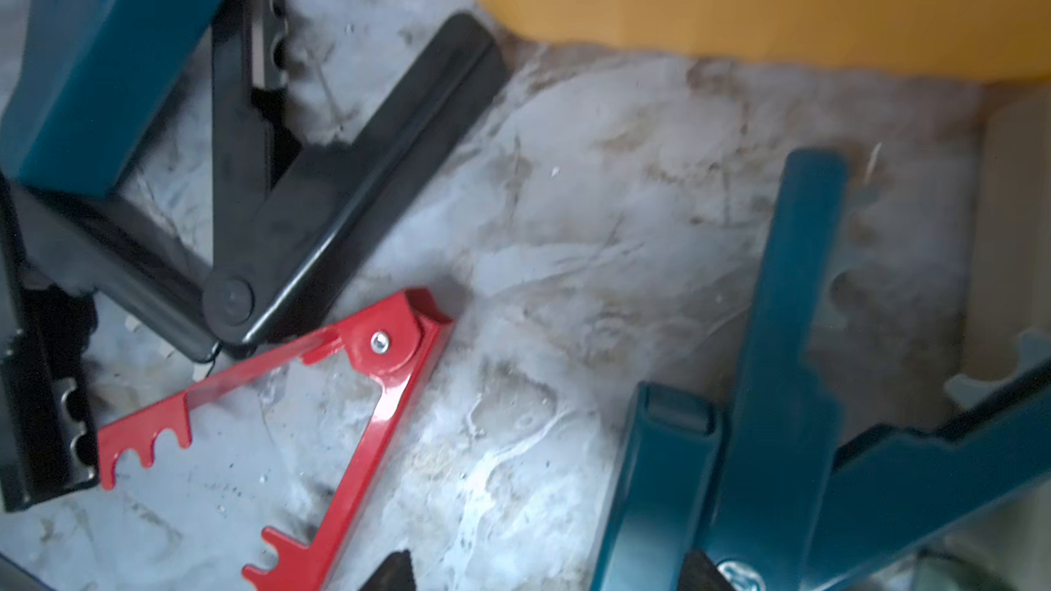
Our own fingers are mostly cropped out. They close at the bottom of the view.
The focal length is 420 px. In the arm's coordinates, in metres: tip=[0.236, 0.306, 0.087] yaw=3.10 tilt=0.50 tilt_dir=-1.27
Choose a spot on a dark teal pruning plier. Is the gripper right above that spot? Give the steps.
Dark teal pruning plier: at (645, 534)
Going straight down, the gripper lands at: (582, 474)
Offset right in the picture ~ 0.023 m
Offset up in the picture ~ -0.006 m
Picture right, in the arm's axes = (cos(yaw), sin(yaw)) = (cos(3.10), sin(3.10)) = (-0.999, 0.042)
Picture up, in the arm's axes = (-sin(yaw), cos(yaw)) = (-0.042, -0.999)
Move = offset right * picture right + offset up * picture up = 0.023 * (-0.999, 0.042) + (-0.006) * (-0.042, -0.999) = (-0.023, 0.007) m
Target = tip + move = (0.236, 0.306) + (-0.023, 0.007) = (0.213, 0.313) m
Length of the move = sqrt((-0.023)**2 + 0.007**2) = 0.024 m
Lined up (within 0.02 m)? 0.024 >= 0.02, so no
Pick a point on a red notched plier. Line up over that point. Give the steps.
Red notched plier: at (381, 345)
Going straight down, the gripper lands at: (582, 474)
Offset right in the picture ~ -0.068 m
Offset up in the picture ~ 0.047 m
Picture right, in the arm's axes = (cos(yaw), sin(yaw)) = (cos(3.10), sin(3.10)) = (-0.999, 0.042)
Picture up, in the arm's axes = (-sin(yaw), cos(yaw)) = (-0.042, -0.999)
Move = offset right * picture right + offset up * picture up = -0.068 * (-0.999, 0.042) + 0.047 * (-0.042, -0.999) = (0.066, -0.050) m
Target = tip + move = (0.236, 0.306) + (0.066, -0.050) = (0.302, 0.256) m
Length of the move = sqrt(0.066**2 + (-0.050)**2) = 0.083 m
Lined up before the move (within 0.02 m)? 0.083 >= 0.02, so no
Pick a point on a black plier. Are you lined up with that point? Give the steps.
Black plier: at (319, 202)
Going straight down, the gripper lands at: (582, 474)
Offset right in the picture ~ -0.092 m
Offset up in the picture ~ 0.095 m
Picture right, in the arm's axes = (cos(yaw), sin(yaw)) = (cos(3.10), sin(3.10)) = (-0.999, 0.042)
Picture up, in the arm's axes = (-sin(yaw), cos(yaw)) = (-0.042, -0.999)
Move = offset right * picture right + offset up * picture up = -0.092 * (-0.999, 0.042) + 0.095 * (-0.042, -0.999) = (0.088, -0.099) m
Target = tip + move = (0.236, 0.306) + (0.088, -0.099) = (0.324, 0.207) m
Length of the move = sqrt(0.088**2 + (-0.099)**2) = 0.132 m
Lined up (within 0.02 m)? 0.132 >= 0.02, so no
